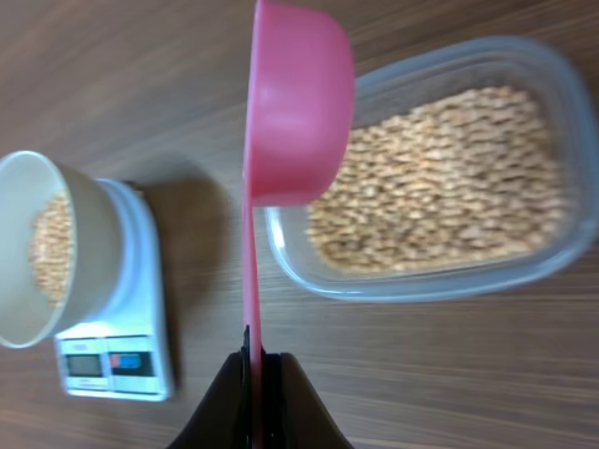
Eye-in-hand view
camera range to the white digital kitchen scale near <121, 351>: 382 millimeters
